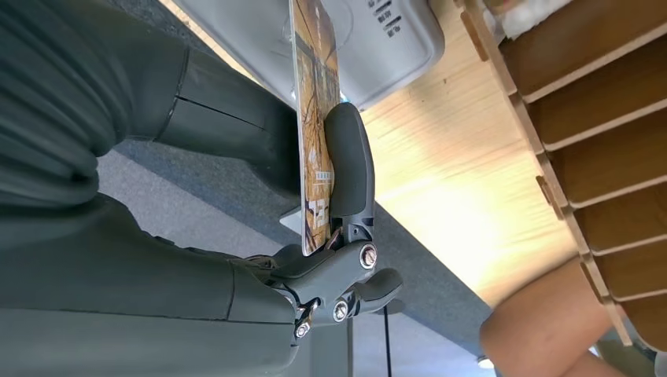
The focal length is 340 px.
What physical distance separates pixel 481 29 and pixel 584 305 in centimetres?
34.3

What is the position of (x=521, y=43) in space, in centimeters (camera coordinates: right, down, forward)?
(7.4, -5.9, 13.1)

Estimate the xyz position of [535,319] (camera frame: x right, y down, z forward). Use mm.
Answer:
(218, 136, 360)

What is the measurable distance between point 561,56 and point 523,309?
340 mm

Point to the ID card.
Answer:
[315,118]

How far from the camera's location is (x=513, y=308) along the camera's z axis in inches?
15.08

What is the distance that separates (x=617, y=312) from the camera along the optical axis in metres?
0.15

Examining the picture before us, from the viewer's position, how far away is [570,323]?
1.119ft

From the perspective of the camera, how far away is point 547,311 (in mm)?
353

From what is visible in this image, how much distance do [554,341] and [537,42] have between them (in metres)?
0.35

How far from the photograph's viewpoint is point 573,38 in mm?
114

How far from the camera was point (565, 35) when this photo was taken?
11.7cm

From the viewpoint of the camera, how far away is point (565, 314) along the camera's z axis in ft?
1.12

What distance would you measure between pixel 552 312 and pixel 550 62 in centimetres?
32.8

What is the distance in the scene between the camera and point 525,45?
0.13 meters
